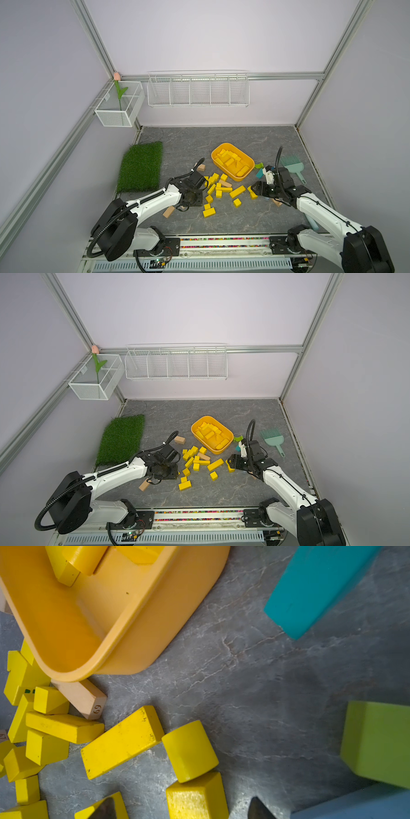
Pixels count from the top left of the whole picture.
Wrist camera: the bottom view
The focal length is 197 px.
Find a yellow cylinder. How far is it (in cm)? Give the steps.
Position in the image: (189, 754)
Edges: (170, 760), (210, 742)
Apparent span = √((210 - 170)² + (760 - 742)²) = 44 px
Actual span ≈ 2.9 cm
Distance from the camera = focal length · actual span / apparent span = 197 · 2.9 / 44 = 13.0 cm
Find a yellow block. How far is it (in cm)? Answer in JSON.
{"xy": [196, 807], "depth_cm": 11.9}
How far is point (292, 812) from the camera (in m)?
0.121
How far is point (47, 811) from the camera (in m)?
0.246
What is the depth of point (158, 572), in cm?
8.9
